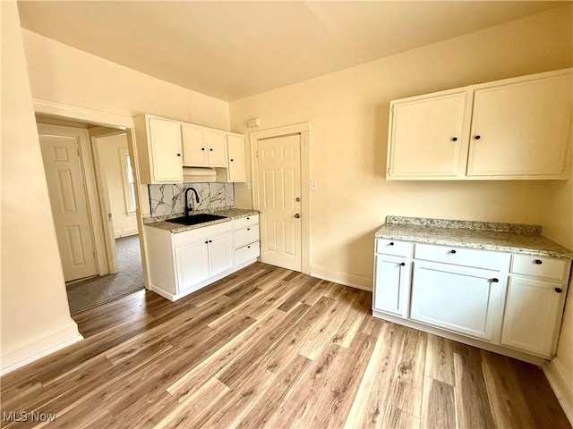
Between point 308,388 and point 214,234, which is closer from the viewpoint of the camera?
point 308,388

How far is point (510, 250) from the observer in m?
1.74

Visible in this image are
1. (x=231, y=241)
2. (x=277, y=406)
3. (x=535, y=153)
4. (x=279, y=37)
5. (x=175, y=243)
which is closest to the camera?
(x=277, y=406)

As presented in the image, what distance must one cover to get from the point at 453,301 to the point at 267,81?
125 inches

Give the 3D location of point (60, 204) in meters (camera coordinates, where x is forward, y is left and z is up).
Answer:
(3.22, 3.08, 0.14)

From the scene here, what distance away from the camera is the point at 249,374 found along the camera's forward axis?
175 centimetres

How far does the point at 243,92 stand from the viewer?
346 centimetres

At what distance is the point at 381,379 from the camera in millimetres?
1702

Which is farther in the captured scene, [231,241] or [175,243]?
[231,241]

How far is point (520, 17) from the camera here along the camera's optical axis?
75.5 inches

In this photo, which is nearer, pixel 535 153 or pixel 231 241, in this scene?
pixel 535 153

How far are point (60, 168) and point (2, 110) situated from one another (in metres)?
1.87

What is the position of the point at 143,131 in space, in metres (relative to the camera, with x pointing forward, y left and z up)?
(2.66, 1.61, 0.93)

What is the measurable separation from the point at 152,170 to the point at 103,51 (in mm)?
1192

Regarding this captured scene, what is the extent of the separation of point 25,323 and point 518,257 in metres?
3.82

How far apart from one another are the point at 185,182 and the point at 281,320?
225 cm

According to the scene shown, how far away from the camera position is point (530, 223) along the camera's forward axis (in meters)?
2.06

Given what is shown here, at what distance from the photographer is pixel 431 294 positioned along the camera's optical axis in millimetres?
2076

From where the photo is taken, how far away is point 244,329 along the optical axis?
2.27 meters

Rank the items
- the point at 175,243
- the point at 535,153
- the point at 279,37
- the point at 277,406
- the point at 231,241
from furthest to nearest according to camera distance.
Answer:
the point at 231,241 > the point at 175,243 > the point at 279,37 > the point at 535,153 > the point at 277,406

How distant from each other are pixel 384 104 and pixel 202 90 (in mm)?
2458

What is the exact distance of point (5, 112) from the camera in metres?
1.67

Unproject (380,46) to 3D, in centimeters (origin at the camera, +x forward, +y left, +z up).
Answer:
(233, -92, 166)
